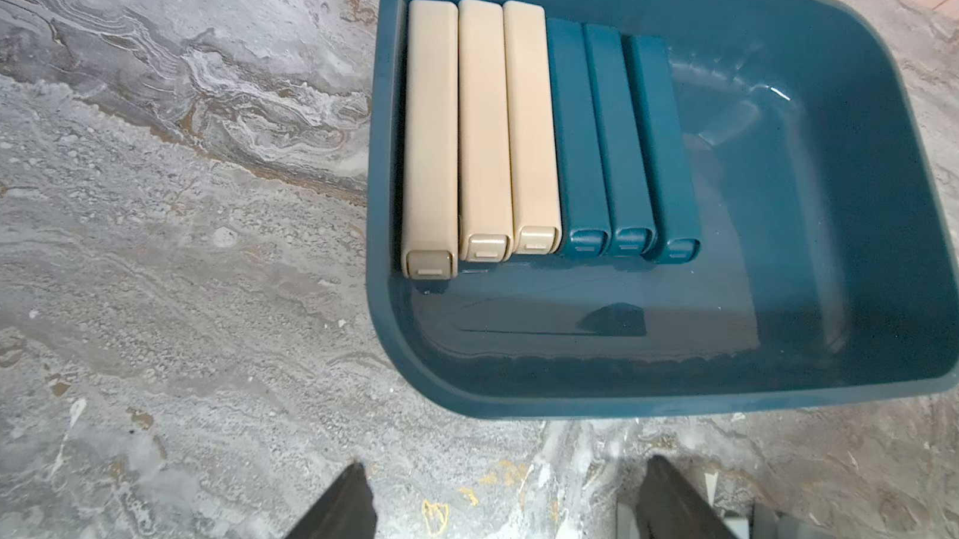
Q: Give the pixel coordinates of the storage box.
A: (874,192)
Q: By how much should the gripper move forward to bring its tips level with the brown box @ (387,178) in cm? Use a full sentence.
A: No brown box in view, so I can't say.
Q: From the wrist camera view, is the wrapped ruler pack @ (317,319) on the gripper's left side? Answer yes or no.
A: No wrapped ruler pack in view, so I can't say.
